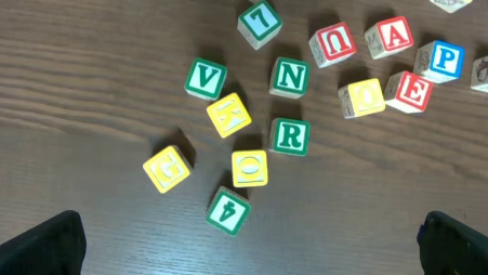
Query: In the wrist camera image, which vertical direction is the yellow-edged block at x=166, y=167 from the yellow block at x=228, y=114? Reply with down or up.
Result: Down.
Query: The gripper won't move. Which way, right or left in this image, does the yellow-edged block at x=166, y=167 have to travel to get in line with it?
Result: Right.
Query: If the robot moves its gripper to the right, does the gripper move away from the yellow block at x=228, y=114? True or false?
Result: True.
